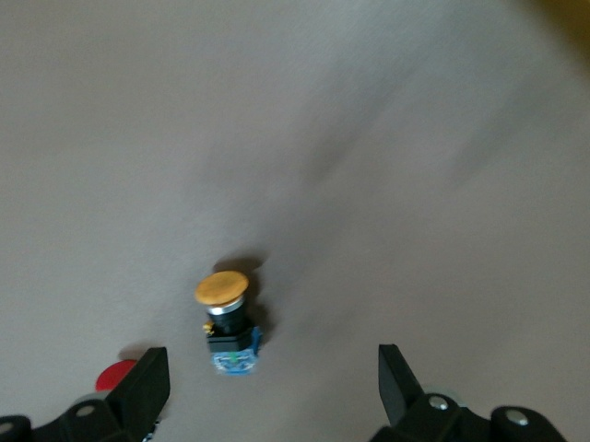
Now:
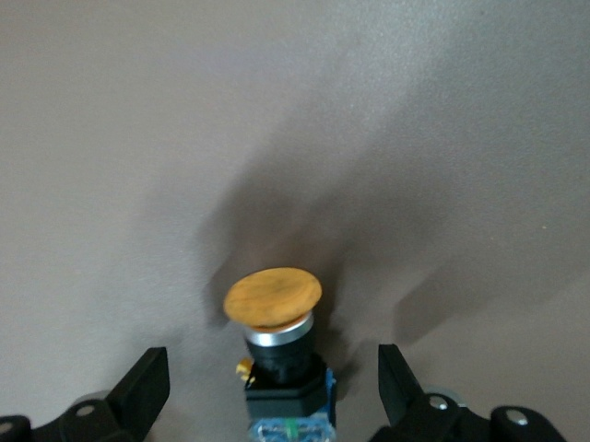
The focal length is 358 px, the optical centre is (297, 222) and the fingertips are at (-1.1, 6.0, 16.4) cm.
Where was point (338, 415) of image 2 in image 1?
[260, 351]
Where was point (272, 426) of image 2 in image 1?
[223, 356]
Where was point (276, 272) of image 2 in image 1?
[223, 274]
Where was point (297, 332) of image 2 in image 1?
[234, 306]
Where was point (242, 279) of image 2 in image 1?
[205, 278]
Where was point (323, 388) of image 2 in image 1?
[249, 335]
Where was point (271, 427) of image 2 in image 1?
[223, 357]
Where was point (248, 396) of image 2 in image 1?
[209, 340]
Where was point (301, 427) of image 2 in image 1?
[238, 357]
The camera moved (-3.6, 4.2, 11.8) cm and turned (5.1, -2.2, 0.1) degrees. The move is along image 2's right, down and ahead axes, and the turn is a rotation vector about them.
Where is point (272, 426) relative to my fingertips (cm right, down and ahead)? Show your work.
Same point in image 1: (223, 356)
Lens distortion: small
With the camera's turn undone = (223, 356) rotated by (-5.1, 2.2, -0.1) degrees = (235, 393)
Disparity in x = 235 - 272 = -37 px
Pixels from centre = 235 - 297 = -62 px
Depth = (focal length * move right - pixels from centre * move ahead) / disparity = (358 * (-3.6) - (-62) * 11.8) / (-37) = (-1288.8 - (-731.6)) / (-37) = -557.2 / (-37) = 15.1 cm
Right of the camera = (x - centre x) * depth / focal length = (272 - 297) * 15.1 / 358 = -1.1 cm
Down from the camera = (y - centre y) * depth / focal length = (426 - 222) * 15.1 / 358 = 8.6 cm
From the fingertips = (right, down, depth) - fingertips = (-1.1, 8.6, 15.1) - (-1.1, 6.0, 16.4) = (0.0, 2.6, -1.3) cm
Between the fingers? no
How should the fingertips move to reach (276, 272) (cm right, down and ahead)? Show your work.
Same point in image 1: (223, 274)
Lens distortion: small
With the camera's turn undone = (223, 274) rotated by (-5.1, 2.2, -0.1) degrees = (236, 307)
Disparity in x = 236 - 276 = -40 px
Pixels from centre = 236 - 297 = -61 px
Depth = (focal length * move right - pixels from centre * move ahead) / disparity = (358 * (-3.6) - (-61) * 11.8) / (-40) = (-1288.8 - (-719.8)) / (-40) = -569 / (-40) = 14.2 cm
Right of the camera = (x - centre x) * depth / focal length = (276 - 297) * 14.2 / 358 = -0.8 cm
Down from the camera = (y - centre y) * depth / focal length = (272 - 222) * 14.2 / 358 = 2.0 cm
From the fingertips = (right, down, depth) - fingertips = (-0.8, 2.0, 14.2) - (-1.1, 6.0, 16.4) = (0.3, -4.0, -2.2) cm
Between the fingers? no
